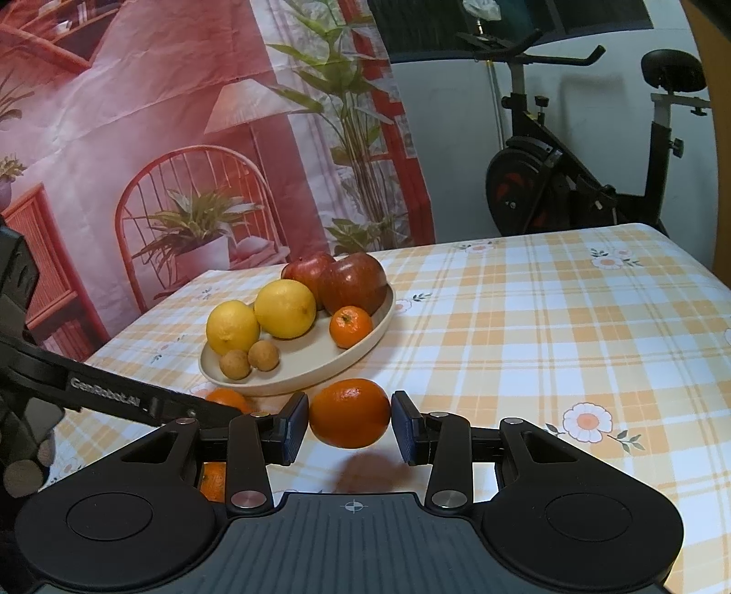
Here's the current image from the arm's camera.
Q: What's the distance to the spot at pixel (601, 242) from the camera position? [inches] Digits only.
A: 12.9
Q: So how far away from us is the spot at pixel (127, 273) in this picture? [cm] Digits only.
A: 69.9
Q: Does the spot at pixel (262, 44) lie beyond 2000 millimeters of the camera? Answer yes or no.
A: No
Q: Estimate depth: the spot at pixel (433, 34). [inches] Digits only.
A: 48.2
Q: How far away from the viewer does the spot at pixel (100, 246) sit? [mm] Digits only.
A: 642
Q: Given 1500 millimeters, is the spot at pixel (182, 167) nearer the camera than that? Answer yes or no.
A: Yes
